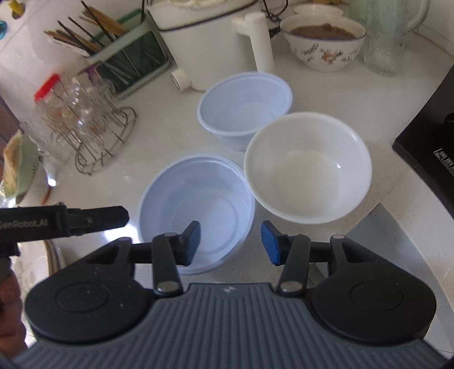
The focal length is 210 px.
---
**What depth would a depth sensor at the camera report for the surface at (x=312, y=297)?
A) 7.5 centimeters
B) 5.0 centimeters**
B

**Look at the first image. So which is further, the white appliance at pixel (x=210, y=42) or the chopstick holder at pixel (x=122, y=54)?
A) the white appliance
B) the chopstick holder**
B

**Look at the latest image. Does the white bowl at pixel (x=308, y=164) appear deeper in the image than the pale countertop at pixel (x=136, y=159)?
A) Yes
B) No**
B

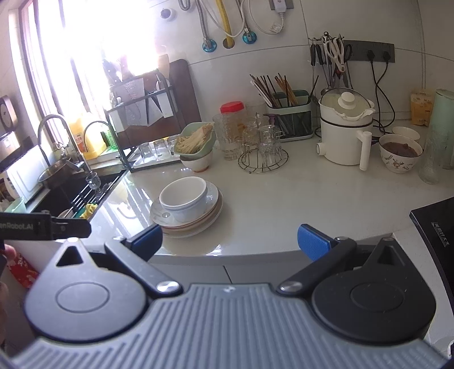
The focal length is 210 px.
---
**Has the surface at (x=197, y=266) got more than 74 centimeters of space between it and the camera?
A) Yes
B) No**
B

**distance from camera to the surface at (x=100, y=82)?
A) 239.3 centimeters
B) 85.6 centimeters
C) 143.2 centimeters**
B

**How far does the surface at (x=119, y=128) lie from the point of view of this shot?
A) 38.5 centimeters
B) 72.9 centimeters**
B

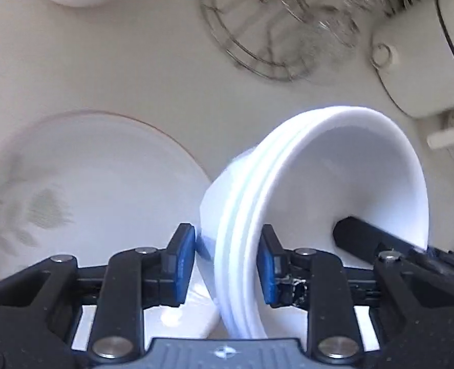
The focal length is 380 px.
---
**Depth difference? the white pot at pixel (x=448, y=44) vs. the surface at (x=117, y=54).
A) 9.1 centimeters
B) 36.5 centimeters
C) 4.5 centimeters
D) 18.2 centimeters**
A

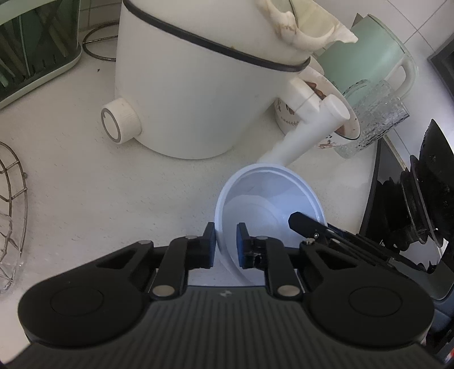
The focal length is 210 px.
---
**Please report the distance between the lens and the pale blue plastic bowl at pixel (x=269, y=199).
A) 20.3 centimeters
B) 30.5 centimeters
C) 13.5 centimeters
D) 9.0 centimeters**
A

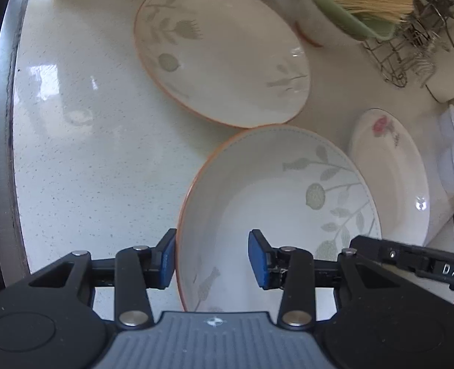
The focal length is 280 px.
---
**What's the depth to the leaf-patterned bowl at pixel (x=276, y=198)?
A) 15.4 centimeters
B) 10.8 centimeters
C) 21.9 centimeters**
C

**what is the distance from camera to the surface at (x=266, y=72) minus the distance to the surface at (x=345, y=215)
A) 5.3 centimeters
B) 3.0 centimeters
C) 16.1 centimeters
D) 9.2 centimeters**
A

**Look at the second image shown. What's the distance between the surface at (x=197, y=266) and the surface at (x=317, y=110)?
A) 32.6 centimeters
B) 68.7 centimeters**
B

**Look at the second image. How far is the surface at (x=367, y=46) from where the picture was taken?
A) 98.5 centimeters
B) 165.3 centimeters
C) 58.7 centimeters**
C

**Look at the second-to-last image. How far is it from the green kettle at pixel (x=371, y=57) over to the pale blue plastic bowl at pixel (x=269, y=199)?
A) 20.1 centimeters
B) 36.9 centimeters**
B

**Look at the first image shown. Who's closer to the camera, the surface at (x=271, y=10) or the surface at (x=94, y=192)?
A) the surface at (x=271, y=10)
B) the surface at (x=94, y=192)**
B

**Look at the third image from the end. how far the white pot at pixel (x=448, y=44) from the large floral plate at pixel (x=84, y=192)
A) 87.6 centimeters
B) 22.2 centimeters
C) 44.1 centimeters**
C

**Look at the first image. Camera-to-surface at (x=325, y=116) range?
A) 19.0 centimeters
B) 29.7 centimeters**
A

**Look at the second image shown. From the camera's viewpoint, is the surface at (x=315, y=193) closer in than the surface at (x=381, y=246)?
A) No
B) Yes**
A

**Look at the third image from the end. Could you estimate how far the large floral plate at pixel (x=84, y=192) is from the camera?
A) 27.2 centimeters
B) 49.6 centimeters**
A

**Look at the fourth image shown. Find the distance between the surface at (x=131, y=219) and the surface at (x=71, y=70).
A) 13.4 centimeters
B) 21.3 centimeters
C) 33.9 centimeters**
B

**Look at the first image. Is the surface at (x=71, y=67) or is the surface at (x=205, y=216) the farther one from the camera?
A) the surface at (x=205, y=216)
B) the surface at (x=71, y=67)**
B

